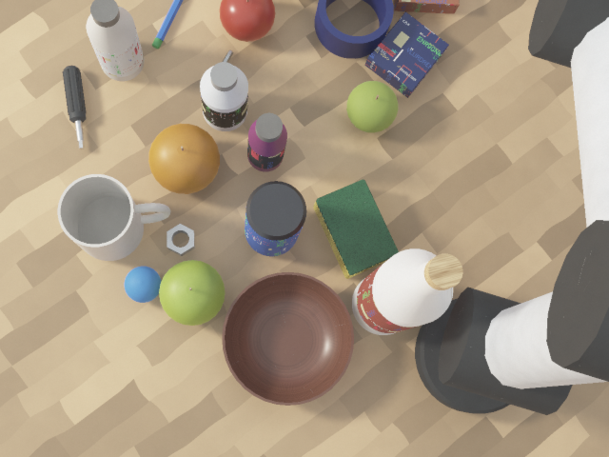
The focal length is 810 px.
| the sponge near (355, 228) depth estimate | 0.958 m |
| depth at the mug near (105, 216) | 0.972 m |
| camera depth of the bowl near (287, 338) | 0.964 m |
